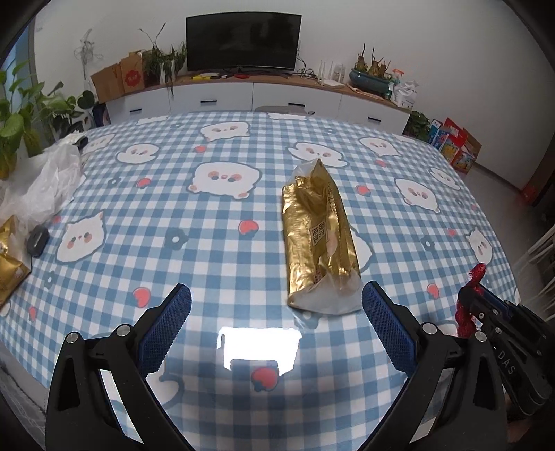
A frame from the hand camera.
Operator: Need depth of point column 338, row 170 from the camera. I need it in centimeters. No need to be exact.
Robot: about 34 cm
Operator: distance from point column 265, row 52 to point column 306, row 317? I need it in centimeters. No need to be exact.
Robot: about 148 cm
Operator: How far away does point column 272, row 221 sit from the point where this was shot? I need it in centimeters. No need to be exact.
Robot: about 26 cm
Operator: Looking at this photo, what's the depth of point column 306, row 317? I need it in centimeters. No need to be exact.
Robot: about 19 cm
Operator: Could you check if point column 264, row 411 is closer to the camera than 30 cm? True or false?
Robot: true
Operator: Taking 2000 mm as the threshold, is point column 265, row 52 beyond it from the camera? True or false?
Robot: false
